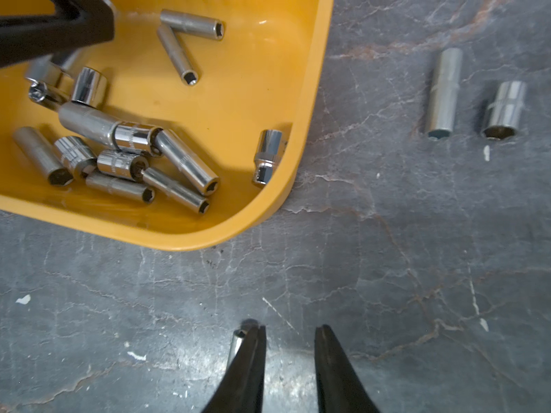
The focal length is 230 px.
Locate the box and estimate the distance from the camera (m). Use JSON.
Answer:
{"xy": [309, 107], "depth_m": 0.085}

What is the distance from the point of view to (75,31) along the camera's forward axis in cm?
12.3

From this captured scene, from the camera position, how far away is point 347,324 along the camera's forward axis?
13.2 cm

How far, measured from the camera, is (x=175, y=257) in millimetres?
159

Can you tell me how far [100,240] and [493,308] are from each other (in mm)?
251

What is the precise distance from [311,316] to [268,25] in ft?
0.601

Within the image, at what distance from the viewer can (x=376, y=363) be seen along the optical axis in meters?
0.126

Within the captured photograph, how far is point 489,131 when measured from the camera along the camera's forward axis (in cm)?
12.3

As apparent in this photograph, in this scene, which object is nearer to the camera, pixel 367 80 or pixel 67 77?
pixel 367 80

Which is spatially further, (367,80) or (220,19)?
(220,19)

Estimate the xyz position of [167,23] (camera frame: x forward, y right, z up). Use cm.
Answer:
(17.5, -7.9, 12.6)

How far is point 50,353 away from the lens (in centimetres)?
16.8

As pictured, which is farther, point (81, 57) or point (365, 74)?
point (81, 57)

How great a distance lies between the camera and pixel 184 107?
170mm

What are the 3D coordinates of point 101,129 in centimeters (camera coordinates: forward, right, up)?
(15.9, -11.4, 4.7)

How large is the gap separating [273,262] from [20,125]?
221 mm

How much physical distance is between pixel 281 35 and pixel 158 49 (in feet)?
0.312

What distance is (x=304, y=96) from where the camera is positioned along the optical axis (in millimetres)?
86

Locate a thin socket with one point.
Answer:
(236,345)
